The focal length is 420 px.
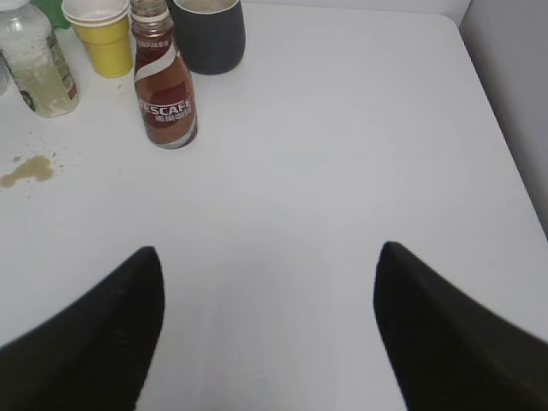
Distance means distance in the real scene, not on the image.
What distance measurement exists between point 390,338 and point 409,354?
1.2 cm

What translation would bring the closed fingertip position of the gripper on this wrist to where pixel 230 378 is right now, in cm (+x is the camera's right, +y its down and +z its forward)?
(-3.3, 11.7, 19.7)

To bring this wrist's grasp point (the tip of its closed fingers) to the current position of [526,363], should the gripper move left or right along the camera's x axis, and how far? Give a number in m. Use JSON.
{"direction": "right", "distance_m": 0.040}

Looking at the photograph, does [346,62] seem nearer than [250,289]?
No

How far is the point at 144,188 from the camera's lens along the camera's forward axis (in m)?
0.42

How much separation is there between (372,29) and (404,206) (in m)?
0.30

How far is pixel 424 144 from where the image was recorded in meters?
0.47

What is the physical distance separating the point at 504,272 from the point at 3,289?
17.06 inches

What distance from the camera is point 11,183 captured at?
0.41m

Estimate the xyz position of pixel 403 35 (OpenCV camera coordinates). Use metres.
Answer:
(0.180, -0.218, 0.595)

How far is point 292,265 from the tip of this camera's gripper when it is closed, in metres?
0.26

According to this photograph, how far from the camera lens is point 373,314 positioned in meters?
0.35

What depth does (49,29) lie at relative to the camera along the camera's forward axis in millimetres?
409

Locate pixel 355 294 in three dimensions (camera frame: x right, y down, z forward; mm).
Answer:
(69, 90, 362)

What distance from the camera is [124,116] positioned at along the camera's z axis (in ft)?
1.56

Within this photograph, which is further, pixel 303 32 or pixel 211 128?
pixel 303 32

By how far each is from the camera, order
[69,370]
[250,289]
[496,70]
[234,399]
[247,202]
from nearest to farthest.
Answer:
[69,370], [234,399], [250,289], [247,202], [496,70]

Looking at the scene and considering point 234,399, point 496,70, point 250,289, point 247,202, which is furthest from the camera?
point 496,70

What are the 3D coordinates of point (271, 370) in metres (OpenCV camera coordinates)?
(-0.003, 0.138, 0.324)

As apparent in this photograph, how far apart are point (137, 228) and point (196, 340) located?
4.75 inches

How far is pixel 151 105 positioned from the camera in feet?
1.31

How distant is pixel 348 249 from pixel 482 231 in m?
0.13

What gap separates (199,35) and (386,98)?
23.3 cm

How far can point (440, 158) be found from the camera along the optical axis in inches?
18.11

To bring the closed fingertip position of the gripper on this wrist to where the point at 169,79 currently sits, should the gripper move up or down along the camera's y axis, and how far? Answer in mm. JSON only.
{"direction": "up", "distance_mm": 128}

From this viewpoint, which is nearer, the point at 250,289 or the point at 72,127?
the point at 250,289

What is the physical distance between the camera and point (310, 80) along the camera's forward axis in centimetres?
52.8
